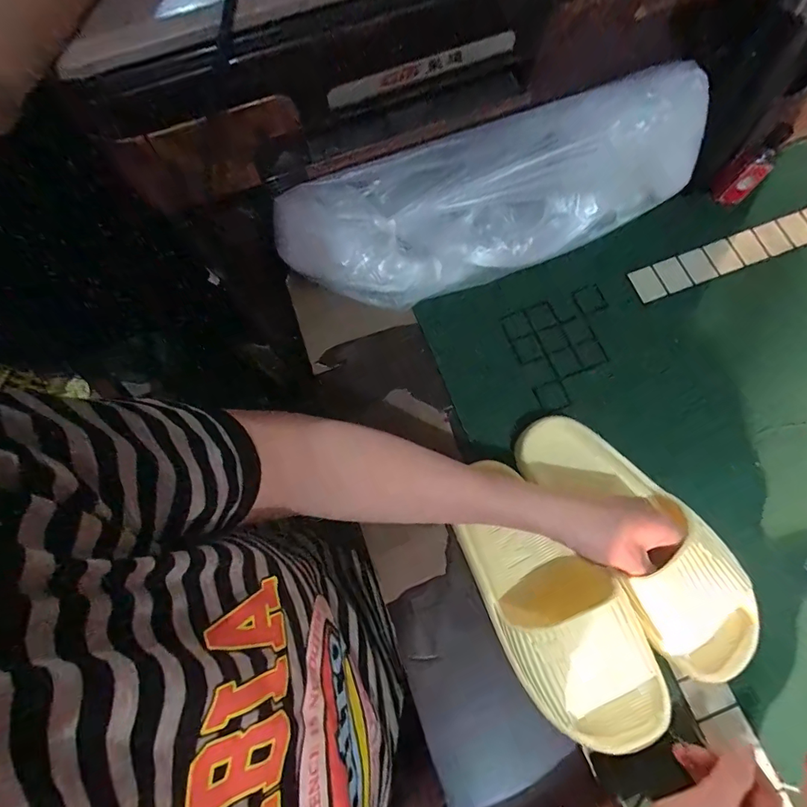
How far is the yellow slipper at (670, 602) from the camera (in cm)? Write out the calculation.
Edges: (549, 415), (743, 671)
True span across the line of sight ≈ 27.8 cm
Span in the image = √((743 − 549)² + (671 − 415)²) = 321 px
Focal length ≈ 440 px
Depth = focal length × true span ÷ span in the image = 440 × 27.8 ÷ 321 = 38.1 cm
